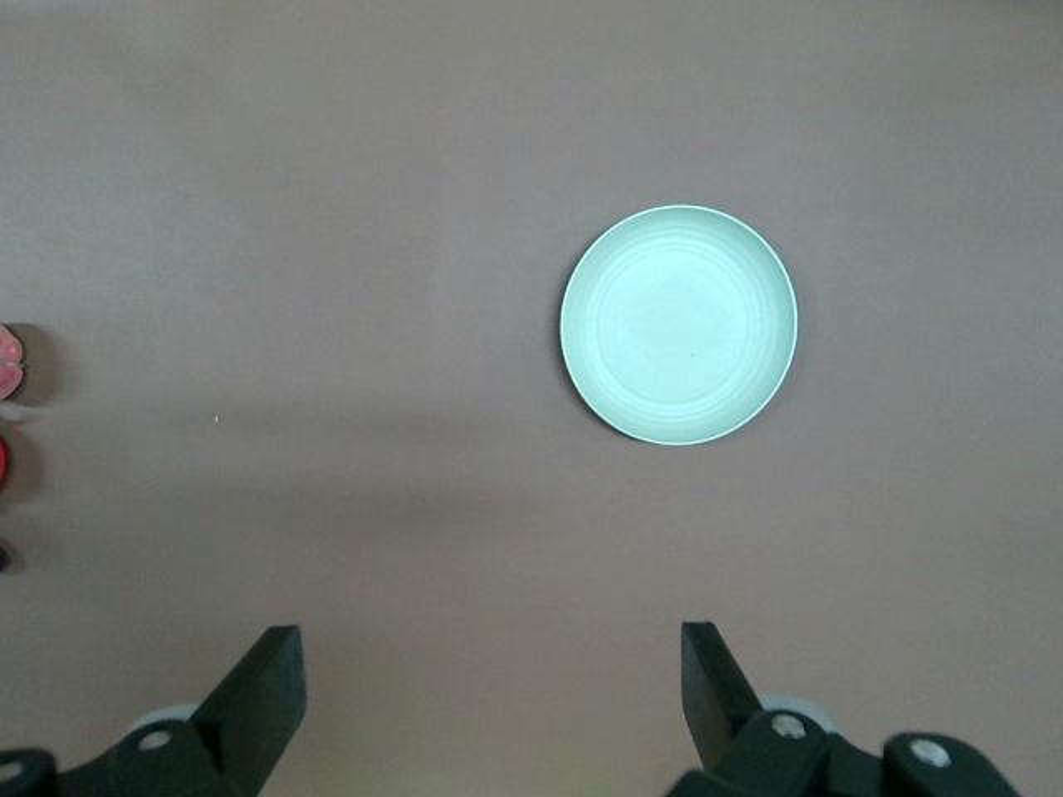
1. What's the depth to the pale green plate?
About 61.3 cm
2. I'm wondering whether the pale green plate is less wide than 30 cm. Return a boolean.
True
